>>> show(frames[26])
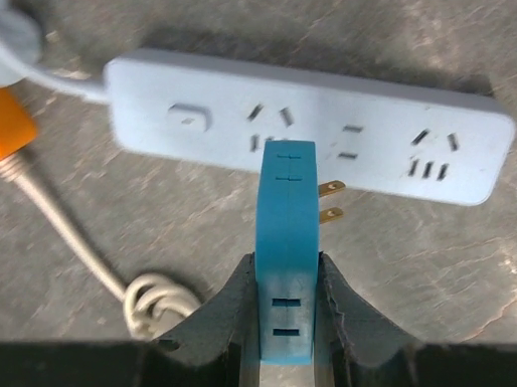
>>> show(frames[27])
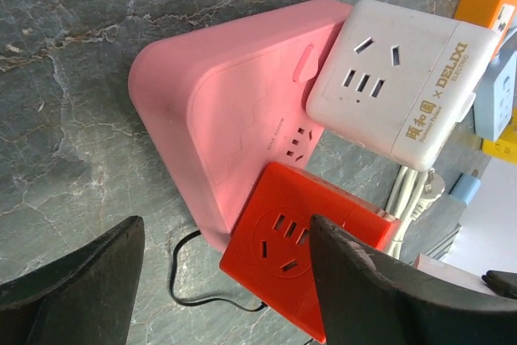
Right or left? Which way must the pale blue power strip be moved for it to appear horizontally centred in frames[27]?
left

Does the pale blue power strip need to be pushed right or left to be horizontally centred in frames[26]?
left

